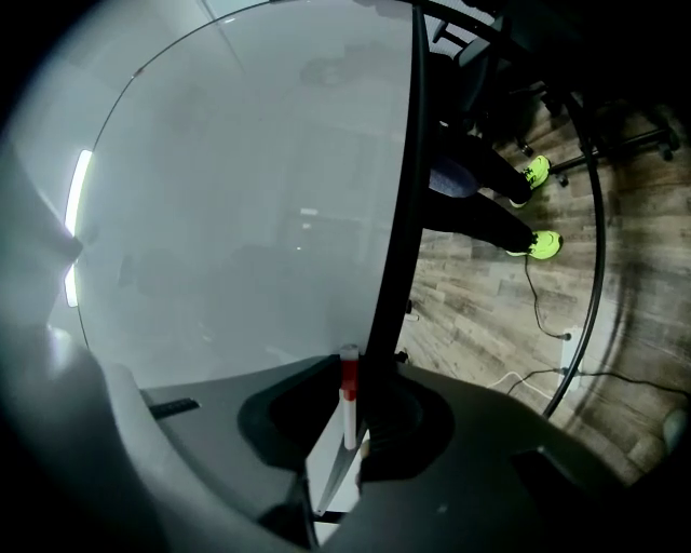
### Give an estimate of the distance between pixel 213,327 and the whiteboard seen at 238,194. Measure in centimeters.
11.5 centimetres

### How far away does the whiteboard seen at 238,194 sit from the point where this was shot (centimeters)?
9.7 centimetres

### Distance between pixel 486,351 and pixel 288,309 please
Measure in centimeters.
114.8 centimetres

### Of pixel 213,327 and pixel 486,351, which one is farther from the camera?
pixel 486,351

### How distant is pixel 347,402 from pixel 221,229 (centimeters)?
15.8 centimetres

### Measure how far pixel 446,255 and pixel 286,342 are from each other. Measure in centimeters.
163.9 centimetres

